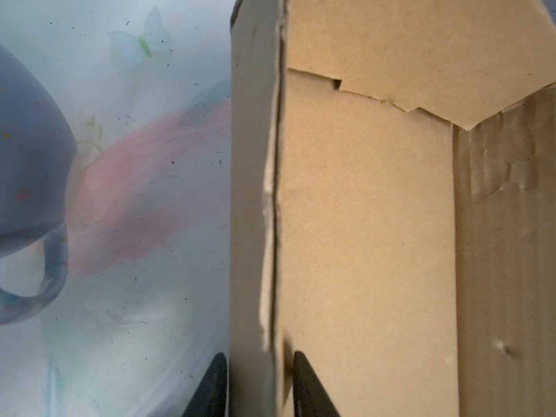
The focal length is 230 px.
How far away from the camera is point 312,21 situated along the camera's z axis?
0.309 ft

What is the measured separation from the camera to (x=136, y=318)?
0.484 feet

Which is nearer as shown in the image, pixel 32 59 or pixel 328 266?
pixel 328 266

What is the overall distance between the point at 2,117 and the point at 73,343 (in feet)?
0.45

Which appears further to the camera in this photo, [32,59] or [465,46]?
[32,59]

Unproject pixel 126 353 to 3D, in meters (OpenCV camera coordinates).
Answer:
(-0.104, 0.093, 0.144)

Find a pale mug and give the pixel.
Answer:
[5, 162]

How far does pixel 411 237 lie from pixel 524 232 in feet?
0.20

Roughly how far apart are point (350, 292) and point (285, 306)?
3.8cm

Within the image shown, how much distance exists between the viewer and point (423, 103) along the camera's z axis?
0.462 ft

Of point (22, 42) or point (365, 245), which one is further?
point (22, 42)

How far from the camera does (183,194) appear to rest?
0.522 ft

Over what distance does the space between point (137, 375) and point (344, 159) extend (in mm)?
184

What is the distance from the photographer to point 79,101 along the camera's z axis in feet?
0.53

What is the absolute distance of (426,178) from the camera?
15.3cm

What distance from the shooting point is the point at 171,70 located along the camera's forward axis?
16.9 centimetres

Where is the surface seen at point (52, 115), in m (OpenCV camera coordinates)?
(-0.119, -0.046, 0.117)

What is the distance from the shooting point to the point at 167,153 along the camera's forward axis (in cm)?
16.2
